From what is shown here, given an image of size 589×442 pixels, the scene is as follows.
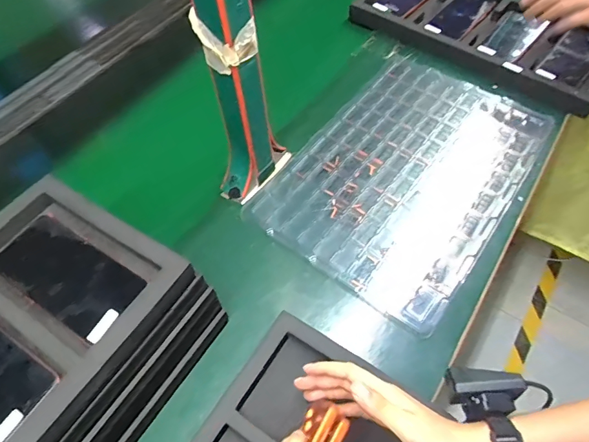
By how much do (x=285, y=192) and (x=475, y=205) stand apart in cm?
27.8

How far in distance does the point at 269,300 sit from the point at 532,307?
1.043 m

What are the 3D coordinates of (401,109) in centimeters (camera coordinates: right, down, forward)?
(18.8, -19.6, 73.5)

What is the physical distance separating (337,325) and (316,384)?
107mm

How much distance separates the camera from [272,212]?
0.611 m

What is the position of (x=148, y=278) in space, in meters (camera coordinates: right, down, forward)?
(-0.142, 0.056, 0.406)

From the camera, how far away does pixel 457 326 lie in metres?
0.516

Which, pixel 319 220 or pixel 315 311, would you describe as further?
pixel 319 220

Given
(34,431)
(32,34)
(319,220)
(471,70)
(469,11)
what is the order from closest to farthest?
(34,431) < (319,220) < (471,70) < (469,11) < (32,34)

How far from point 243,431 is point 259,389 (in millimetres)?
64

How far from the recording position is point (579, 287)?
4.395 feet

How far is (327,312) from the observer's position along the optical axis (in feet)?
1.763

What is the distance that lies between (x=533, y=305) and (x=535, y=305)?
0.034 feet

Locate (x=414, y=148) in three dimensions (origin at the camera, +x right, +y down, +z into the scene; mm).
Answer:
(193, -116, 670)

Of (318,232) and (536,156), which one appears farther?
(536,156)

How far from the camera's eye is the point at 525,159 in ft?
2.149

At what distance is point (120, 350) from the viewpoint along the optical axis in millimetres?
382

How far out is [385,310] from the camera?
0.527 m

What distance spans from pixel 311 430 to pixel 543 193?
98.6 centimetres

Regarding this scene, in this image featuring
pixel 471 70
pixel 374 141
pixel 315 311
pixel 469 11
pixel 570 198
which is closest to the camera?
pixel 315 311

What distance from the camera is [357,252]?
22.37 inches

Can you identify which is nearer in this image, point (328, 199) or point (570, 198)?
point (328, 199)

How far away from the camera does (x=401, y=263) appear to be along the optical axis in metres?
0.557
